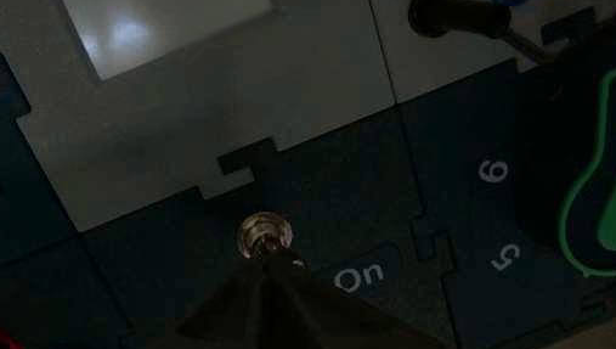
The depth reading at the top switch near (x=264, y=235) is 6 inches.
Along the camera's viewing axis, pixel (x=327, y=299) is 4 inches out.
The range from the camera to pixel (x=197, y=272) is 6 inches.
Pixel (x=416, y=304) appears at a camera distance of 7 inches.
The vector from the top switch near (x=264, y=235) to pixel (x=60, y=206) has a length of 2 inches.
